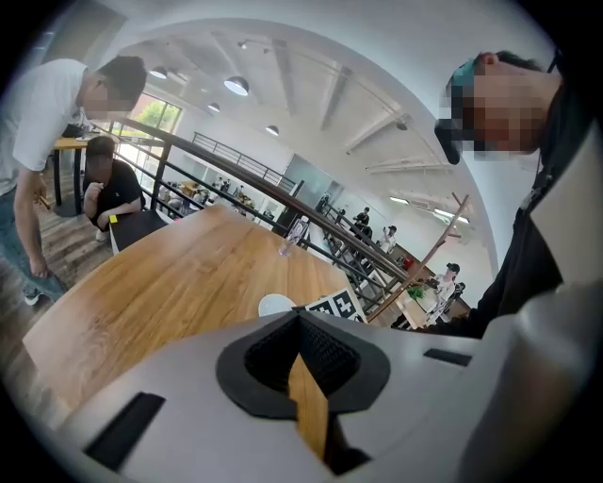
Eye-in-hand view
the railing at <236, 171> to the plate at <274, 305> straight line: 88.9 cm
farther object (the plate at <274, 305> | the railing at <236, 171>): the railing
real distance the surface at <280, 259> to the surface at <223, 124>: 700.1 cm
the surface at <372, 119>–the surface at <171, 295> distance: 474.7 cm
